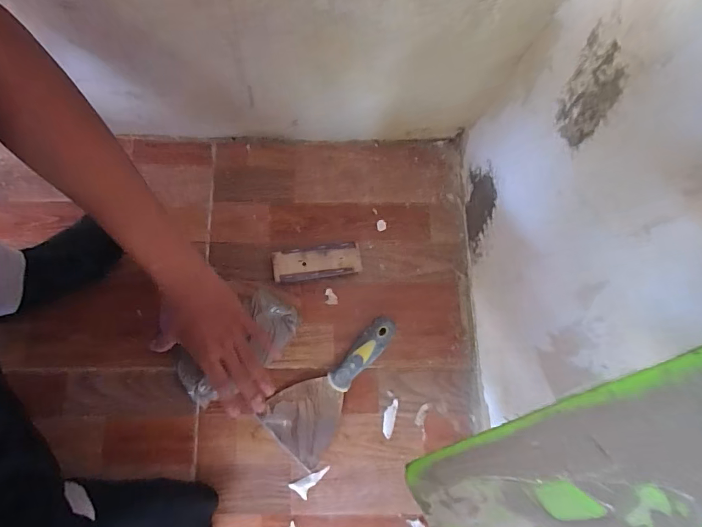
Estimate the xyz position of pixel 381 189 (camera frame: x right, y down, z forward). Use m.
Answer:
(0.042, -0.107, 0.622)

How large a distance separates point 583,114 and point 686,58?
0.094m

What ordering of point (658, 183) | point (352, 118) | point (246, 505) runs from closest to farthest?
1. point (658, 183)
2. point (246, 505)
3. point (352, 118)

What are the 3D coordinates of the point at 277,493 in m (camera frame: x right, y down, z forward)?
(-0.090, 0.281, 0.515)

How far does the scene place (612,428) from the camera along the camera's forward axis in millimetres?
135

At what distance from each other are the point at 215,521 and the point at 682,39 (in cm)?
61.4

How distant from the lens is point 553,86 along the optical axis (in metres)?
0.404

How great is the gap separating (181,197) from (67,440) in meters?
0.347

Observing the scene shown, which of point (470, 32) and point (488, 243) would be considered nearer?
point (470, 32)

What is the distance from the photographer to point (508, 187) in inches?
19.51

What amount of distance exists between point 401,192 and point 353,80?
0.184 m

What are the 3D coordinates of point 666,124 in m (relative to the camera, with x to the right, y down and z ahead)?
(0.195, -0.087, 0.284)

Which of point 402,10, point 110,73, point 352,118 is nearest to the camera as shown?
point 402,10

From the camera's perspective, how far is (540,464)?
0.456ft

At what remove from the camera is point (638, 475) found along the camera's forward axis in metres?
0.128

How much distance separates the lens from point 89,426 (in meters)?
0.517

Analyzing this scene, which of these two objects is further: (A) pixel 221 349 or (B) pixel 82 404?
(B) pixel 82 404

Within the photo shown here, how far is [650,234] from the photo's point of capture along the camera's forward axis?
0.296 meters

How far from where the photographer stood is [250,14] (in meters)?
0.382

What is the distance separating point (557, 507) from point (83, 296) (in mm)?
586

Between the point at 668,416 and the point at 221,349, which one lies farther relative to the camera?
the point at 221,349

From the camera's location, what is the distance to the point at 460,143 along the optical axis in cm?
63.1

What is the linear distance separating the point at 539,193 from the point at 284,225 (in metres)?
0.324
